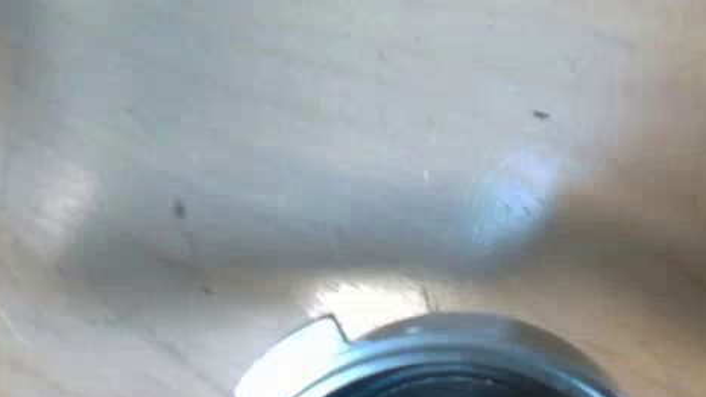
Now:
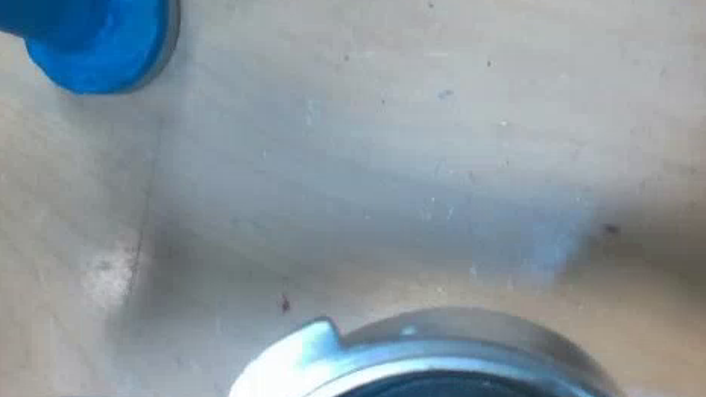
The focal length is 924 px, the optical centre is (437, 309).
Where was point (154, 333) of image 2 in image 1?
[28, 245]
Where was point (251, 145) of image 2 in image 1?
[125, 23]
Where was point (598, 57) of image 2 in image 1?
out of view
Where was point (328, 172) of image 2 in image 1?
[215, 54]
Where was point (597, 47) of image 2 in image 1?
out of view
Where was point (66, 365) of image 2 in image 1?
out of view
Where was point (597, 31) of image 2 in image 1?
out of view
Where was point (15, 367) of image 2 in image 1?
out of view
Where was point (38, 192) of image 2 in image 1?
out of view
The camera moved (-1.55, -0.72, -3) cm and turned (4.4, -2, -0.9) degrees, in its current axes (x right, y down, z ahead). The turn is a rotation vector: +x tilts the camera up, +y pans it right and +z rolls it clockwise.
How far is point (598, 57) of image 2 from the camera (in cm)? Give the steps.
In image 1: out of view, so can't triangulate
Estimated depth: about 25.7 cm
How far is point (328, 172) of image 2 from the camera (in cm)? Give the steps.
In image 1: (215, 54)
Lens distortion: small
Without the rotation = (215, 54) rotated by (-4.4, 2, 0.9) degrees = (256, 127)
Disparity in x = 256 - 328 = -72 px
Pixels from centre = 256 - 437 = -181 px
Depth = (focal length * move right - pixels from centre * move ahead) / disparity = (924 * (-1.55) - (-181) * (-3)) / (-72) = (-1432.2 - 543) / (-72) = -1975.2 / (-72) = 27.4 cm
